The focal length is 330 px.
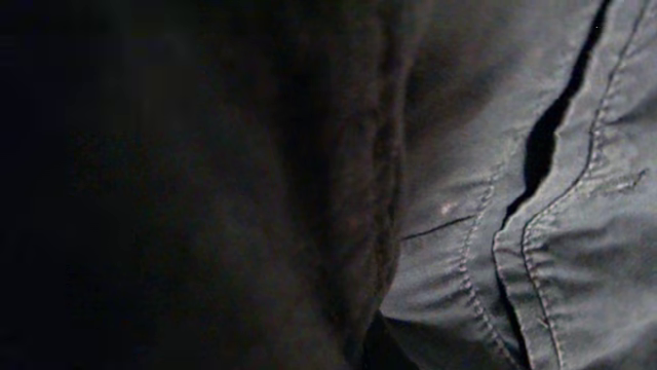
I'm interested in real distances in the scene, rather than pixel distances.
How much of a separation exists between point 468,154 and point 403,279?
5.7cm

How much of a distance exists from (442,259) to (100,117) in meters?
0.126

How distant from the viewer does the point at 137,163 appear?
0.062 metres

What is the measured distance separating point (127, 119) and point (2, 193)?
2.2cm

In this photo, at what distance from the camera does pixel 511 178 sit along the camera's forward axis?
0.461ft

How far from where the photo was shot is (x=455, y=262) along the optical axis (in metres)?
0.140

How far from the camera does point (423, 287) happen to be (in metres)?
0.138

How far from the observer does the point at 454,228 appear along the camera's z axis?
0.456 ft

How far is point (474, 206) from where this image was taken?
139 mm

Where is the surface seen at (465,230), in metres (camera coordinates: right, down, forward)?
(0.057, 0.019, 0.140)

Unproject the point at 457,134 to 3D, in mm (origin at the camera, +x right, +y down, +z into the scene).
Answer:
(49, -20, 129)

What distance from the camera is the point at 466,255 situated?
141 mm

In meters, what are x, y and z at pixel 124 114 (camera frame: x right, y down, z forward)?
(-0.039, -0.013, 0.062)

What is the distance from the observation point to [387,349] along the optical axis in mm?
62

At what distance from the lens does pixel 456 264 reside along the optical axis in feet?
0.460
